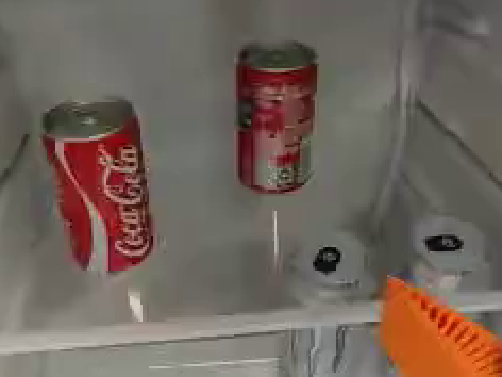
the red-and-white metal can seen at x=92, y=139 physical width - 2.1 in
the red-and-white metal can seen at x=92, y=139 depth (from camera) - 11.2 in
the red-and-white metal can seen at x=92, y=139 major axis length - 4.4 in
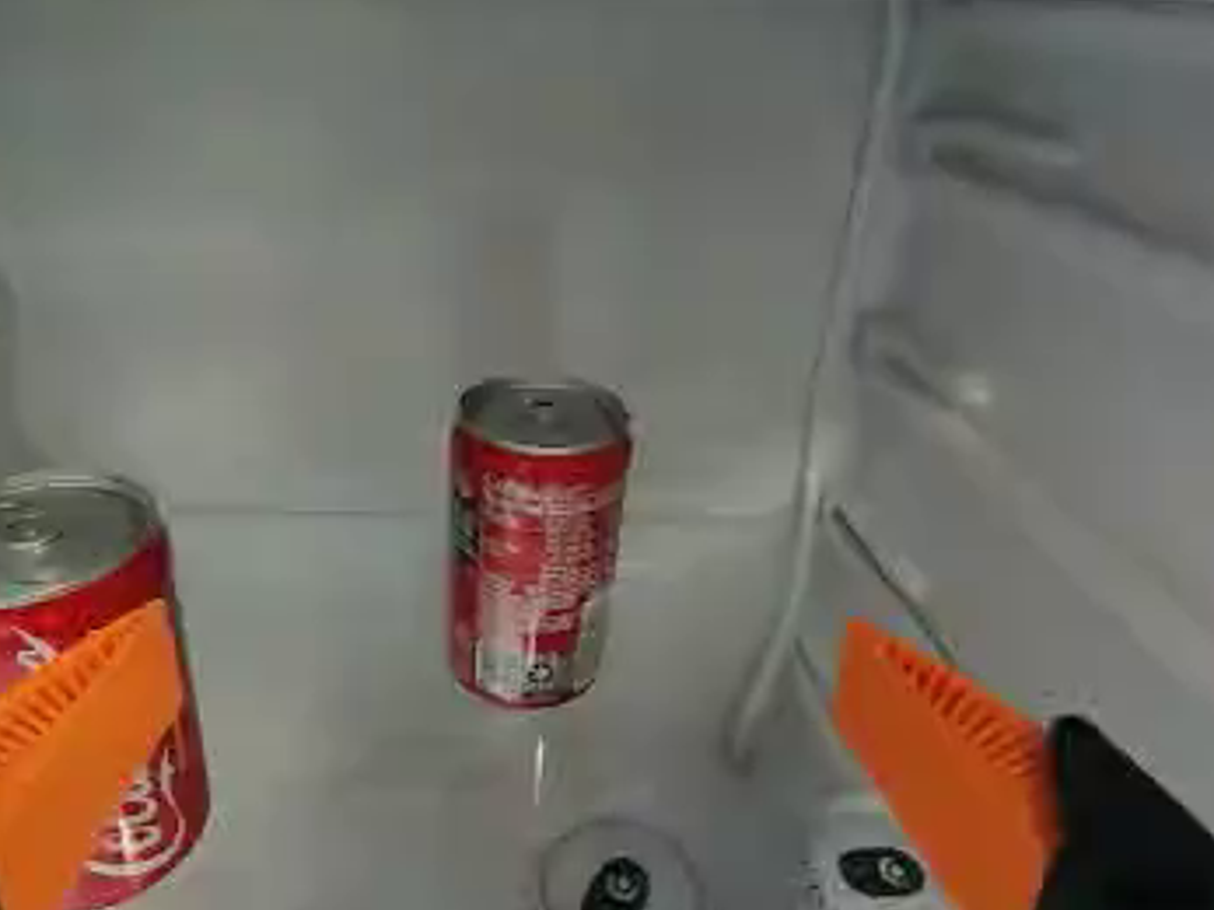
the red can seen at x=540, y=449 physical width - 2.1 in
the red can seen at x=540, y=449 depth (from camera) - 9.6 in
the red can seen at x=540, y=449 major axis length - 4.3 in
